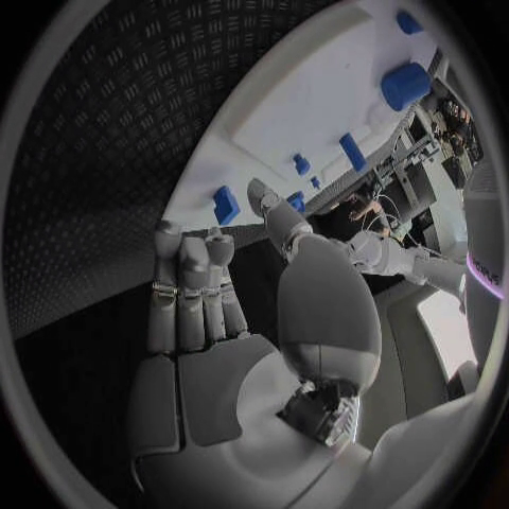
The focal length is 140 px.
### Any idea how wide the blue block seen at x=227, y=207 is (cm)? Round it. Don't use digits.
two centimetres

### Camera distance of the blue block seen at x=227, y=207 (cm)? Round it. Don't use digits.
twelve centimetres

